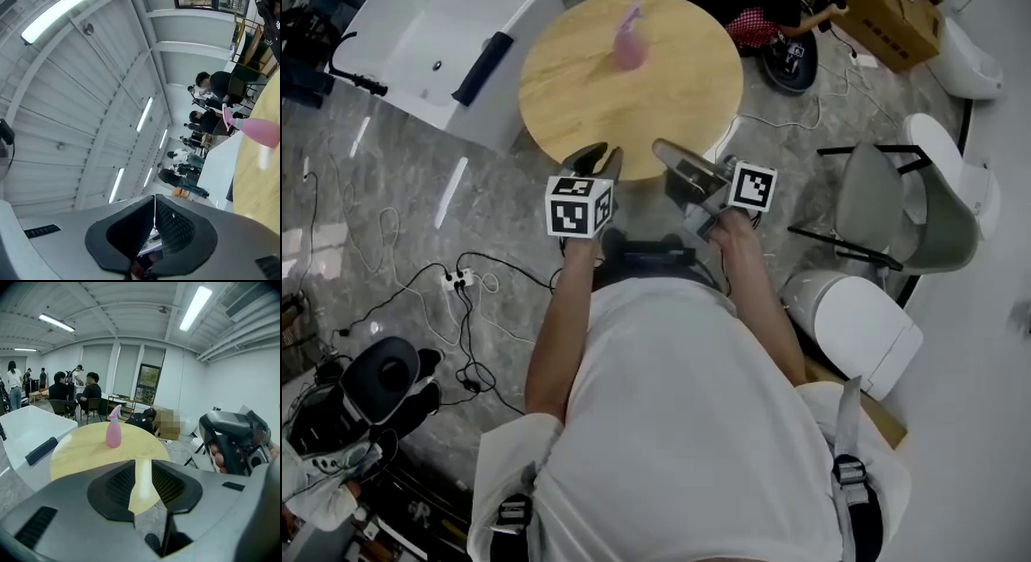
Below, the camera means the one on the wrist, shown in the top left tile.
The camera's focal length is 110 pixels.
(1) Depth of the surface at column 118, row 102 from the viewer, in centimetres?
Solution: 226.5 cm.
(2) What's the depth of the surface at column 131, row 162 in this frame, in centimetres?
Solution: Approximately 379.7 cm.
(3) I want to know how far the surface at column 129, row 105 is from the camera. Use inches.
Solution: 113.8 in or so.
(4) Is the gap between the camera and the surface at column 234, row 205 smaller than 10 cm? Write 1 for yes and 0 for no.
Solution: 0
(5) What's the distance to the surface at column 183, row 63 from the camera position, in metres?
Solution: 2.563 m from the camera.
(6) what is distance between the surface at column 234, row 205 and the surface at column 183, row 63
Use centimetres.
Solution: They're about 346.8 cm apart.
